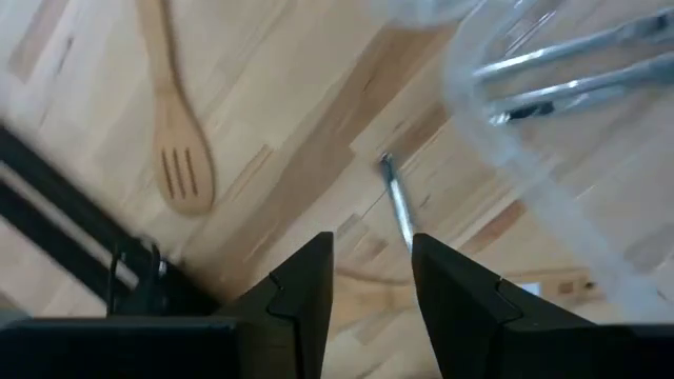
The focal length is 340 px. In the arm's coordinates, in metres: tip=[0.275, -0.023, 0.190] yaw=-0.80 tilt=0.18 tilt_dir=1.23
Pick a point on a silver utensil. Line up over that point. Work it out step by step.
Silver utensil: pixel (397, 205)
Where the gripper would land: (370, 172)
Error right in the image ~ 0.025 m
Error up in the image ~ -0.030 m
Image right, in the arm's axes = (cos(yaw), sin(yaw)) = (cos(-0.80), sin(-0.80)) = (0.697, -0.717)
Image up, in the arm's axes = (-sin(yaw), cos(yaw)) = (0.717, 0.697)
Move = error right * image right + error up * image up = 0.025 * (0.697, -0.717) + (-0.030) * (0.717, 0.697) = (-0.004, -0.039) m
Goal = tip + move = (0.275, -0.023) + (-0.004, -0.039) = (0.271, -0.062) m
Length of the move = sqrt((-0.004)**2 + (-0.039)**2) = 0.039 m
Lined up before the move (within 0.02 m)? 0.039 >= 0.02, so no
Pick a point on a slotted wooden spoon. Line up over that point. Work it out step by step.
Slotted wooden spoon: pixel (173, 125)
Where the gripper would land: (370, 172)
Error right in the image ~ -0.185 m
Error up in the image ~ 0.043 m
Image right, in the arm's axes = (cos(yaw), sin(yaw)) = (cos(-0.80), sin(-0.80)) = (0.697, -0.717)
Image up, in the arm's axes = (-sin(yaw), cos(yaw)) = (0.717, 0.697)
Move = error right * image right + error up * image up = -0.185 * (0.697, -0.717) + 0.043 * (0.717, 0.697) = (-0.098, 0.163) m
Goal = tip + move = (0.275, -0.023) + (-0.098, 0.163) = (0.177, 0.140) m
Length of the move = sqrt((-0.098)**2 + 0.163**2) = 0.190 m
Lined up before the move (within 0.02 m)? 0.190 >= 0.02, so no
